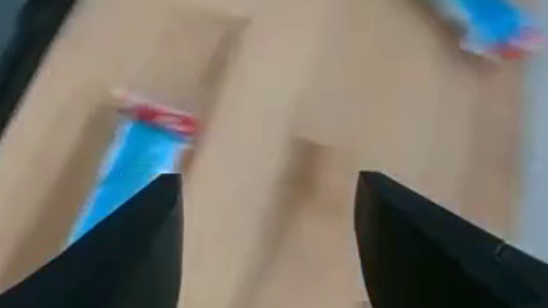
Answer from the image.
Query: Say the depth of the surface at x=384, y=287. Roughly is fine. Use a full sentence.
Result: The image puts the surface at x=384, y=287 at a depth of 94 millimetres.
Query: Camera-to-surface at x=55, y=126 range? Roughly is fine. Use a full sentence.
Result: Along the camera's viewing axis, the surface at x=55, y=126 is 276 millimetres out.
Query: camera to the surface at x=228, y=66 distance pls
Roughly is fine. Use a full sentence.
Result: From the lens, the surface at x=228, y=66 is about 293 millimetres away.
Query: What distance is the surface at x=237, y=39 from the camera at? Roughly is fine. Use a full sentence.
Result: The distance between the lens and the surface at x=237, y=39 is 299 millimetres.
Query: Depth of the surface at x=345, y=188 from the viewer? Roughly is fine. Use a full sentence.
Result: The distance between the camera and the surface at x=345, y=188 comes out to 275 millimetres.
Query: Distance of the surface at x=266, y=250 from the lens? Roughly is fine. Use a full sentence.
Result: In camera coordinates, the surface at x=266, y=250 has a depth of 261 millimetres.
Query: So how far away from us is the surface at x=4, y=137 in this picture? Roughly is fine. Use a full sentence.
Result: The distance between the lens and the surface at x=4, y=137 is 272 millimetres.
